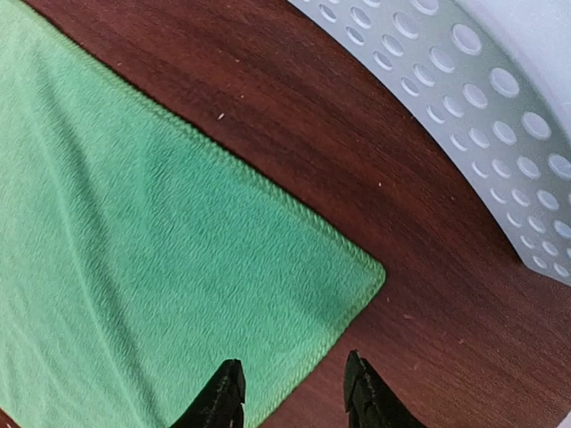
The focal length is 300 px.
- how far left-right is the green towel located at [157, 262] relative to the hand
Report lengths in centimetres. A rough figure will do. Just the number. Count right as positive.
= -6
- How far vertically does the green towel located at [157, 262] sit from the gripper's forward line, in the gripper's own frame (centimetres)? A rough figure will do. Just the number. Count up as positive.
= 1
